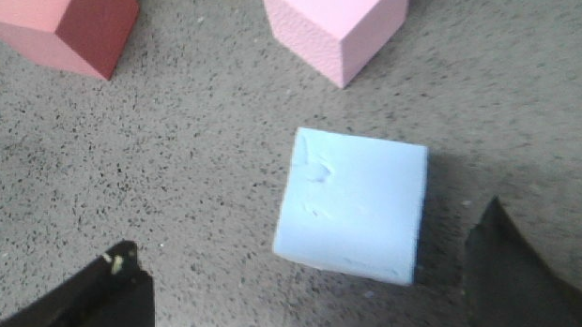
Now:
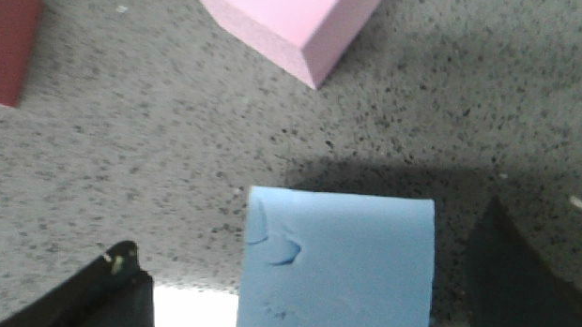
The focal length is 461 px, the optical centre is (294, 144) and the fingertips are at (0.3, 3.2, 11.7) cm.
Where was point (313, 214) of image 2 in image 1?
[341, 149]
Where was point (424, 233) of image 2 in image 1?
[417, 167]
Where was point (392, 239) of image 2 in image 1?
[395, 169]
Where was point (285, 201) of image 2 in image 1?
[322, 139]
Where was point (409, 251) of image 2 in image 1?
[406, 177]
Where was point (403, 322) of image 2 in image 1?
[399, 224]
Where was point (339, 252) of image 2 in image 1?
[358, 175]
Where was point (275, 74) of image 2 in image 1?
[312, 75]
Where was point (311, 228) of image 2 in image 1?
[339, 158]
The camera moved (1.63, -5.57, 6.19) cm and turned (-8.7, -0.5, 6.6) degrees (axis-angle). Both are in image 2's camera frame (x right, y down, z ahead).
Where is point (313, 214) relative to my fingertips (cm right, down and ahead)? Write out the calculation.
Same point in image 1: (341, 149)
Lens distortion: small
With the camera's turn undone = (341, 149) rotated by (8.7, 0.5, -6.6) degrees = (342, 73)
Disparity in y = 73 - 214 = -141 px
Pixels from centre = 73 - 144 = -71 px
Depth = (focal length * move down - pixels from centre * move ahead) / disparity = (461 * (-5.57) - (-71) * 6.19) / (-141) = (-2567.77 - (-439.49)) / (-141) = -2128.28 / (-141) = 15.1 cm
Right of the camera = (x - centre x) * depth / focal length = (313 - 294) * 15.1 / 461 = 0.6 cm
Down from the camera = (y - centre y) * depth / focal length = (214 - 144) * 15.1 / 461 = 2.3 cm
Offset = (right, down, depth) - fingertips = (0.6, 2.3, 15.1) - (0.3, 3.2, 11.7) = (0.3, -0.9, 3.4) cm
Between the fingers? no
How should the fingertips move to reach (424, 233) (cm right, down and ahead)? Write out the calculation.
Same point in image 1: (417, 167)
Lens distortion: small
With the camera's turn undone = (417, 167) rotated by (8.7, 0.5, -6.6) degrees = (420, 82)
Disparity in y = 82 - 233 = -151 px
Pixels from centre = 82 - 144 = -62 px
Depth = (focal length * move down - pixels from centre * move ahead) / disparity = (461 * (-5.57) - (-62) * 6.19) / (-151) = (-2567.77 - (-383.78)) / (-151) = -2183.99 / (-151) = 14.5 cm
Right of the camera = (x - centre x) * depth / focal length = (424 - 294) * 14.5 / 461 = 4.1 cm
Down from the camera = (y - centre y) * depth / focal length = (233 - 144) * 14.5 / 461 = 2.8 cm
Offset = (right, down, depth) - fingertips = (4.1, 2.8, 14.5) - (0.3, 3.2, 11.7) = (3.8, -0.4, 2.8) cm
Between the fingers? no
